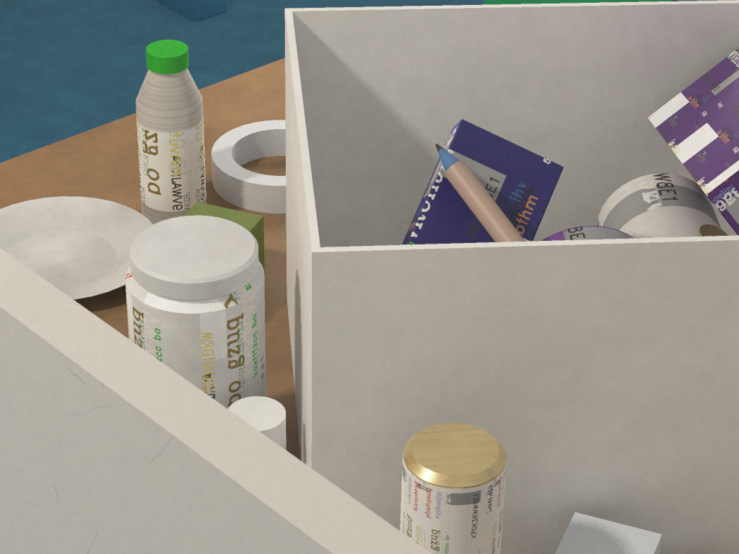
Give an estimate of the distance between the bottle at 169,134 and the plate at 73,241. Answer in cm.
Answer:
10.7 centimeters
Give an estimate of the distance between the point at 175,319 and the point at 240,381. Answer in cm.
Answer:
6.2 centimeters
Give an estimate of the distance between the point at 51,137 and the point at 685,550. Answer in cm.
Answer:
228.8 centimeters
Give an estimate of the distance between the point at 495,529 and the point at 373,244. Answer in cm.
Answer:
37.3 centimeters
